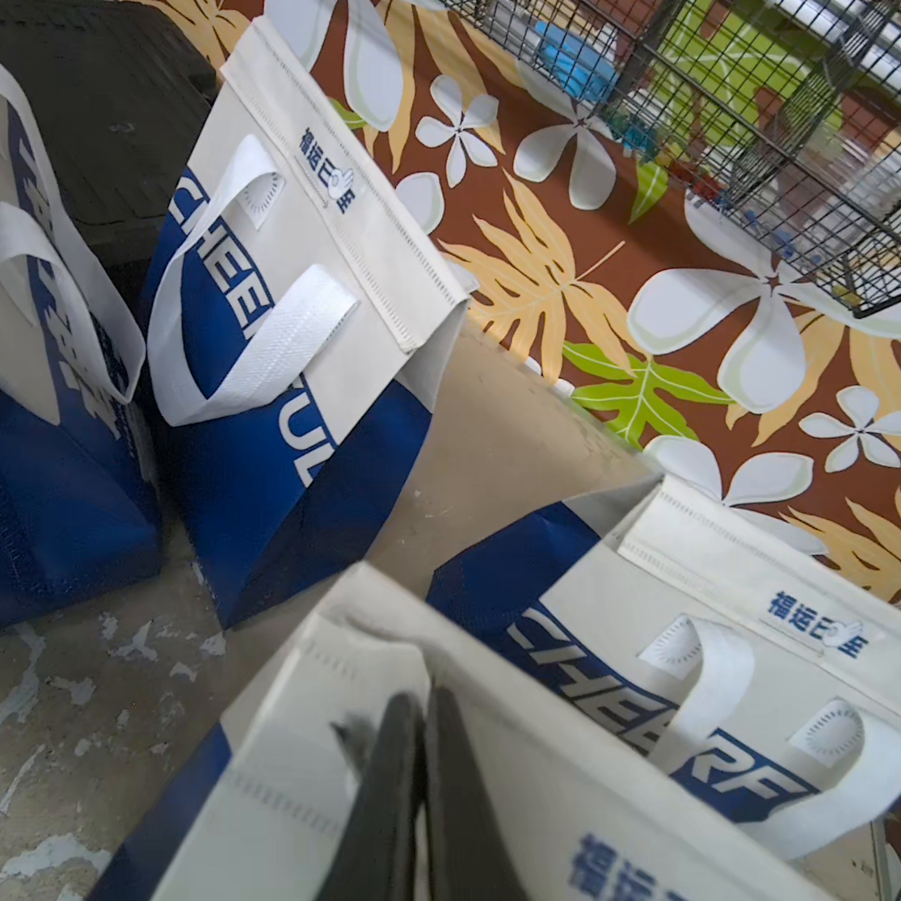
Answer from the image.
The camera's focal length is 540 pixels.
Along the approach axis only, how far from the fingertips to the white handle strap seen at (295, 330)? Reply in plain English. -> In the gripper's forward direction, the gap from the tips to the white handle strap seen at (295, 330) measures 161 mm.
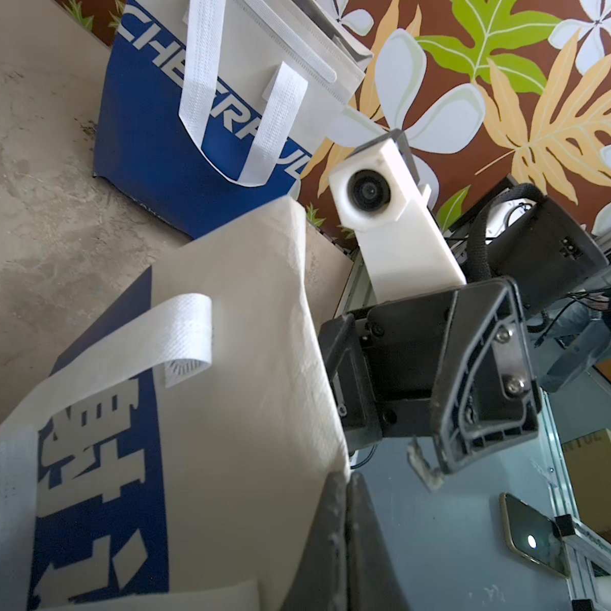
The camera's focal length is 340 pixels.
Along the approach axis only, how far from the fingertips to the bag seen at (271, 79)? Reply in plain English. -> In the gripper's forward direction, the gap from the tips to the bag seen at (271, 79) measures 289 mm.
